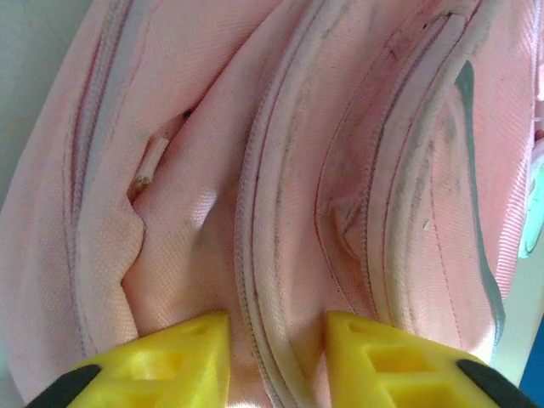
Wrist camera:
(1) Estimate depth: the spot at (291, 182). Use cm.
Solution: 8.3cm
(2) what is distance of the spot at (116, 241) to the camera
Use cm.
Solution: 7.7cm
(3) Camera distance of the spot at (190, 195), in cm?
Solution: 8.2cm
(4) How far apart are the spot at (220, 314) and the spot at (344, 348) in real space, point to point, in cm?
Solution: 3.3cm
